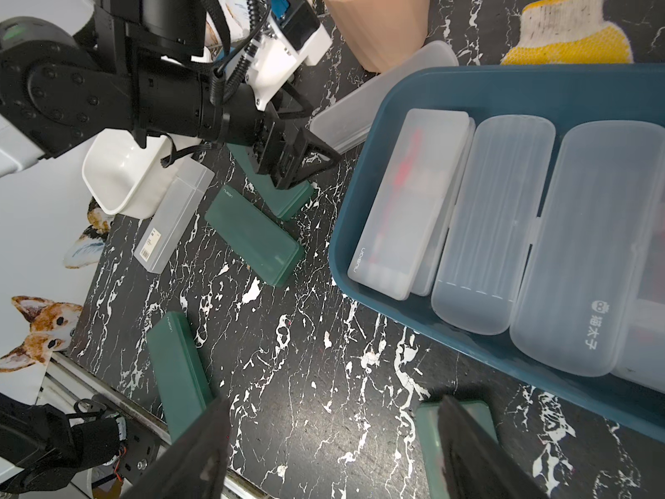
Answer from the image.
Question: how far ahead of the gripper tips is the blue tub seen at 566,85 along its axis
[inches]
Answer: 9.3in forward.

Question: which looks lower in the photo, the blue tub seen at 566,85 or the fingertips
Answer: In the photo, the fingertips appear lower than the blue tub seen at 566,85.

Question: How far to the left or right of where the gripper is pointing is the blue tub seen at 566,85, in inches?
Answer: 8.4in right, roughly.

